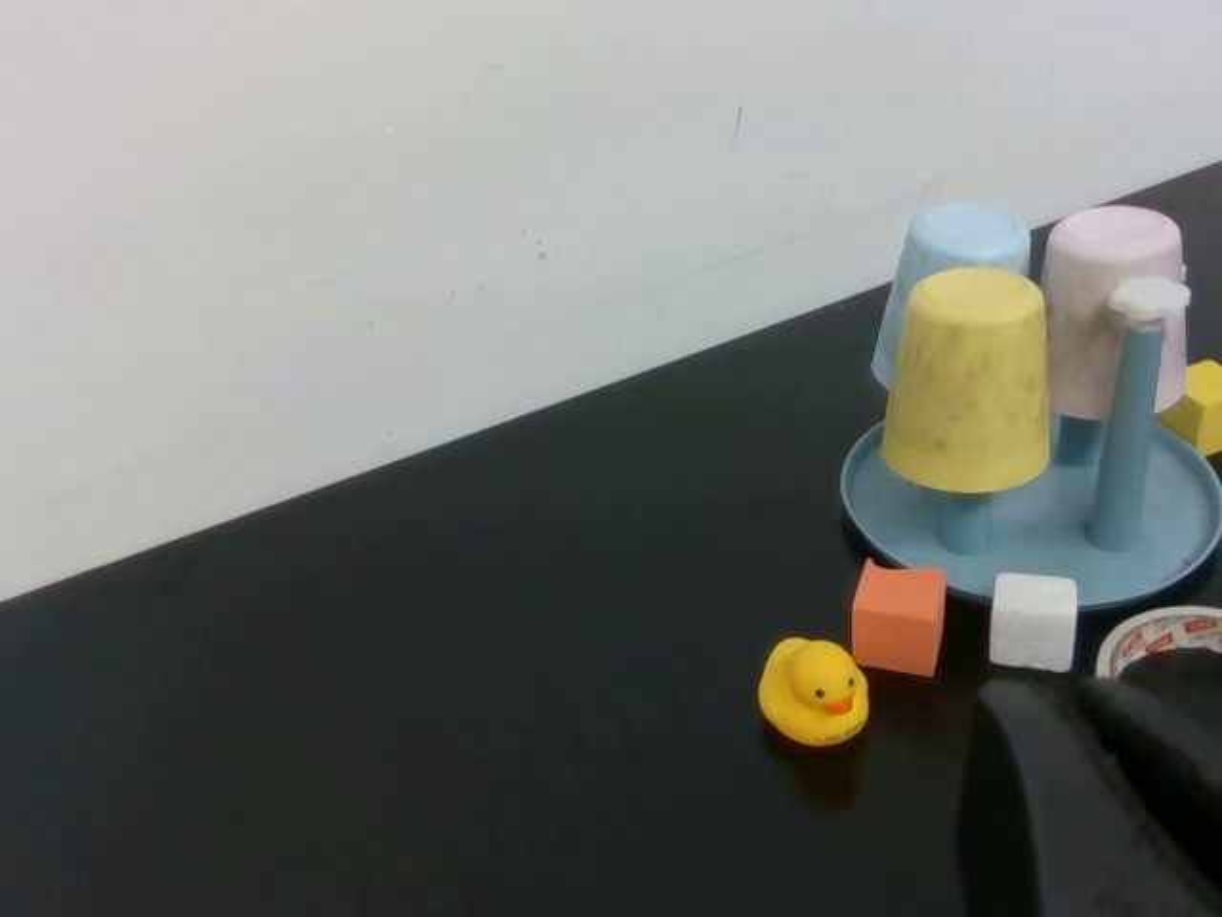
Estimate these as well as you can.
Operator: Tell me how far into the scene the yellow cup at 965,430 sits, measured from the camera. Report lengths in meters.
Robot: The distance between the lens and the yellow cup at 965,430 is 0.562 meters.
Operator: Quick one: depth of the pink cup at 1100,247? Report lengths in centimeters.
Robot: Looking through the camera, the pink cup at 1100,247 is about 58.2 centimeters away.
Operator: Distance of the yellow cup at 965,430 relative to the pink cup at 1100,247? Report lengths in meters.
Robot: From the pink cup at 1100,247 to the yellow cup at 965,430 it is 0.119 meters.
